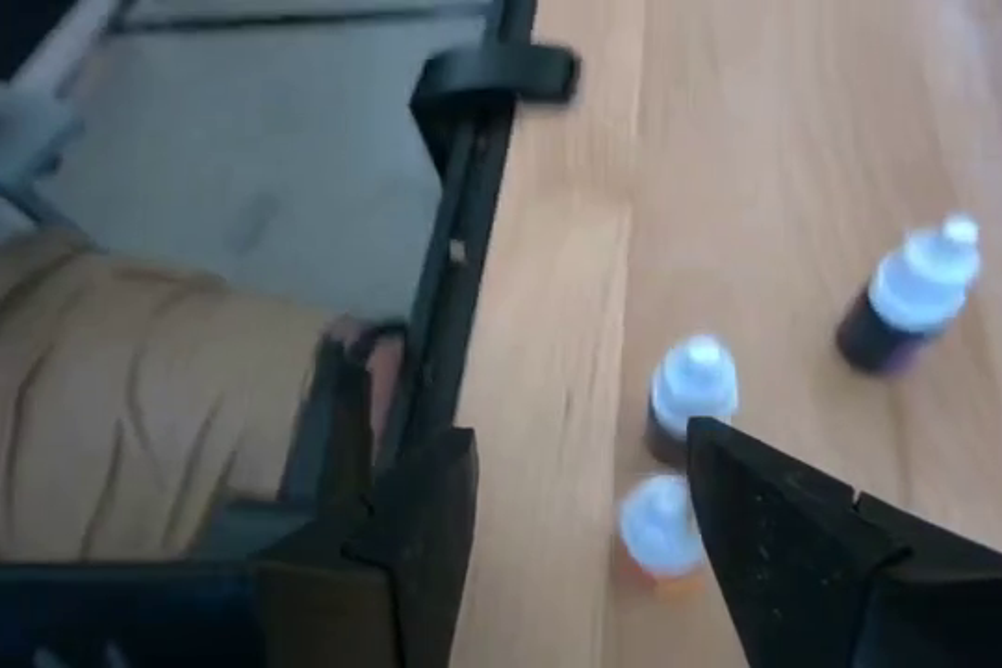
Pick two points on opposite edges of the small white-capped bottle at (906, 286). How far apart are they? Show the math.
Physical size ≈ 1.9 cm
Edges: (881, 261), (945, 325)
Size in the image = √((945 - 881)² + (325 - 261)²) = 91 px
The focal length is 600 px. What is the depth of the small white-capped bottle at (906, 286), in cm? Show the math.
Depth = focal length · physical size / size in the image = 600 · 1.9 / 91 = 12.5 cm
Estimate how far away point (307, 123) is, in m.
1.29
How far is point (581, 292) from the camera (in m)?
0.17
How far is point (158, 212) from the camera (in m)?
1.23
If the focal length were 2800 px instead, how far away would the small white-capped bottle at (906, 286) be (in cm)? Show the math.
Depth = focal length · physical size / size in the image = 2800 · 1.9 / 91 = 58.5 cm
